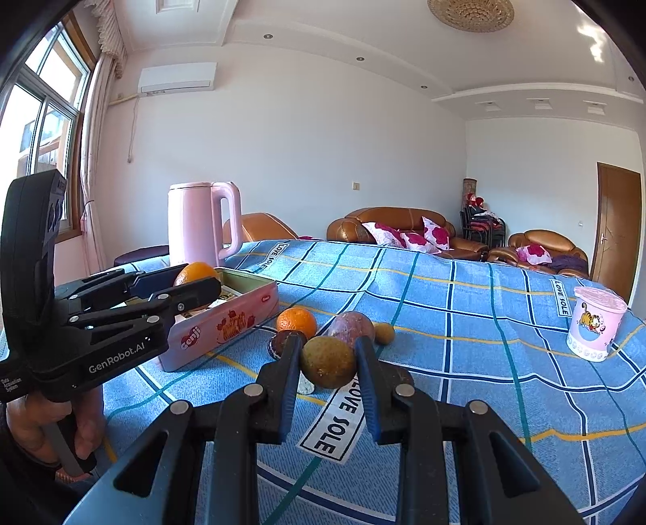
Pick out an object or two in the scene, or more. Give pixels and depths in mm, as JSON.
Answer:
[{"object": "tin", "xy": [226, 323], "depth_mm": 275}, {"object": "brownish fruit", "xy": [328, 362], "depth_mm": 100}]

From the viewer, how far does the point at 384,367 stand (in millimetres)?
91

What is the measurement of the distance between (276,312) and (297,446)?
0.231m

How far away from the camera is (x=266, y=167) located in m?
2.311

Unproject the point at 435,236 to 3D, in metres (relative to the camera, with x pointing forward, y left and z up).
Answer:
(2.879, -1.380, 0.521)

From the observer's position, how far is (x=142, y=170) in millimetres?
1704

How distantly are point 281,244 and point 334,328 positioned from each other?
1.292 feet

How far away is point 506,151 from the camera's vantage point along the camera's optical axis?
9.834ft

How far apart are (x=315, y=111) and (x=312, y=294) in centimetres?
272.6

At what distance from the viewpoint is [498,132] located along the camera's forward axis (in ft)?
9.871

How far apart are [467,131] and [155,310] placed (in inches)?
205.45

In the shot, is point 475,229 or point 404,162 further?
point 475,229

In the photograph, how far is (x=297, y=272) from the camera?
1.656 ft

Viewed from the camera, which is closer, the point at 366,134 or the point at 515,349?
the point at 515,349

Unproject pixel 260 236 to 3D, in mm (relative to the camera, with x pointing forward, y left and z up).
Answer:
(1311, 357, 226)

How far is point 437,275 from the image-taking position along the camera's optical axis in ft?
1.386

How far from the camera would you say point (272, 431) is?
6.4cm

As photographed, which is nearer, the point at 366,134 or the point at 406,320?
the point at 406,320
